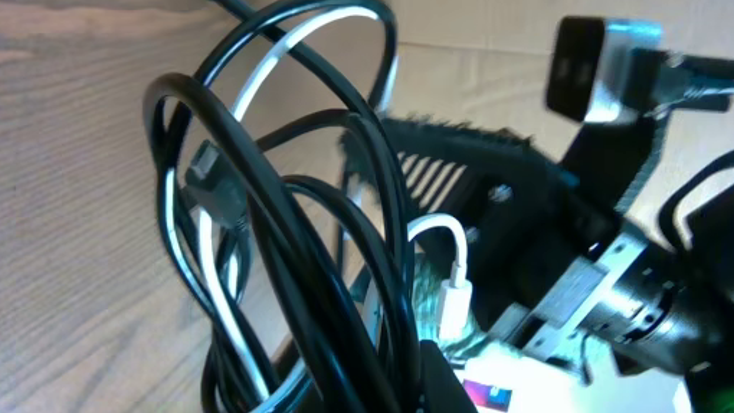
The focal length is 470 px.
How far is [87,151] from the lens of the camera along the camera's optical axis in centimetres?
26.7

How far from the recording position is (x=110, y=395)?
1.036ft

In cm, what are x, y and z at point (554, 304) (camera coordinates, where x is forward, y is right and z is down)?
(16.5, 6.8, 3.5)

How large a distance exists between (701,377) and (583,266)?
4.23 inches

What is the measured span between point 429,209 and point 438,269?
0.025 m

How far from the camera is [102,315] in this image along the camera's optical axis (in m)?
0.297

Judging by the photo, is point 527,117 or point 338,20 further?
point 527,117

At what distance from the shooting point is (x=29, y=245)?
0.244 m

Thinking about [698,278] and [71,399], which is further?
[71,399]

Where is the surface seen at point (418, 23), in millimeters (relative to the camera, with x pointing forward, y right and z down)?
(786, 88, -310)

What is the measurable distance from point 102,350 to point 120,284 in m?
0.042

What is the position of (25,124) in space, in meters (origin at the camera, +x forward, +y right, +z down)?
(0.231, -0.165, -0.040)

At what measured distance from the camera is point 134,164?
0.990 ft

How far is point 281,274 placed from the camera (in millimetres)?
68

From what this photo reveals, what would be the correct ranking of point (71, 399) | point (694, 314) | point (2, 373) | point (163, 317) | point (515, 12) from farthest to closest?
point (515, 12), point (163, 317), point (71, 399), point (2, 373), point (694, 314)

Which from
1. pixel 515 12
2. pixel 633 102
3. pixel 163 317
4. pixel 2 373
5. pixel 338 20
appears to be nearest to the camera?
pixel 633 102

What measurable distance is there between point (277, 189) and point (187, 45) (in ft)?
0.993

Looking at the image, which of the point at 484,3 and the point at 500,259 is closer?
the point at 500,259

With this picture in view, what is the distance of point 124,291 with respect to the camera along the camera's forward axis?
312mm

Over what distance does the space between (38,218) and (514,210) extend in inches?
9.26

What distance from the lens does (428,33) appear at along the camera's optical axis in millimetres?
787

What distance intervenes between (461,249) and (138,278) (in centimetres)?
24.2

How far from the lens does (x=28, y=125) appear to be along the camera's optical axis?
23.3 centimetres
